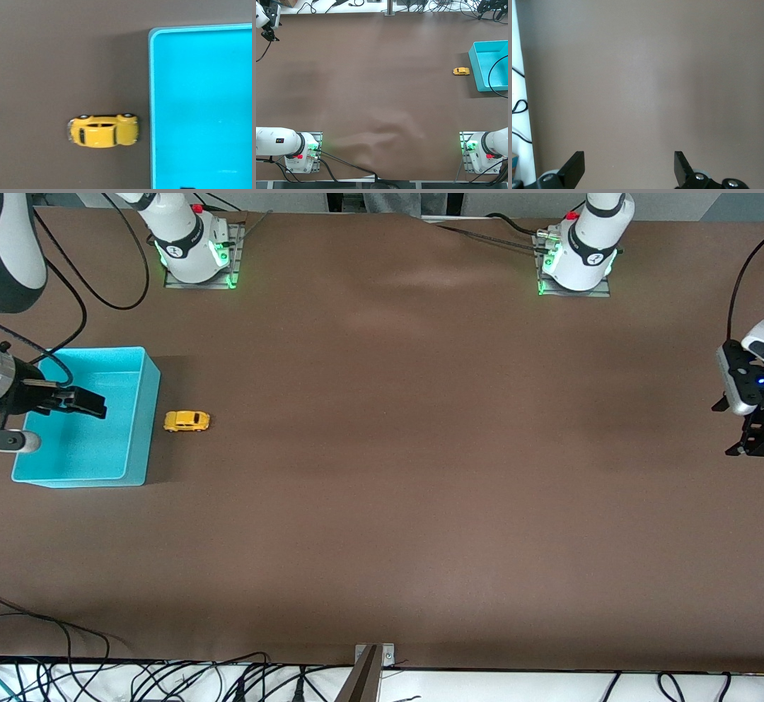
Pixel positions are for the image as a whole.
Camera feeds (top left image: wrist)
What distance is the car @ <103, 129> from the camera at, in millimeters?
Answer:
477 mm.
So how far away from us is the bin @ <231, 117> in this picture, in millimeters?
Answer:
521 mm.
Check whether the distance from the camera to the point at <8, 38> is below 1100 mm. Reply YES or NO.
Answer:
YES.
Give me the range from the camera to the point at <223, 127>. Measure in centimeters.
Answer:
52.6 cm.
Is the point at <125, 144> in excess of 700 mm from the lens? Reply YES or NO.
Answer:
NO.
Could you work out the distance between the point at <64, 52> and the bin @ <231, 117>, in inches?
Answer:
11.1 in.
